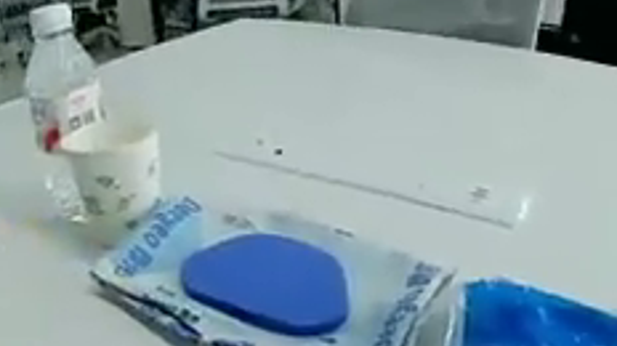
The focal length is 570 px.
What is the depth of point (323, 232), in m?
0.414
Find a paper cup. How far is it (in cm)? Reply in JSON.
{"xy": [113, 158], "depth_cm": 38.3}
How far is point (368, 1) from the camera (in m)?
1.191
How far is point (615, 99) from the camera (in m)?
0.702
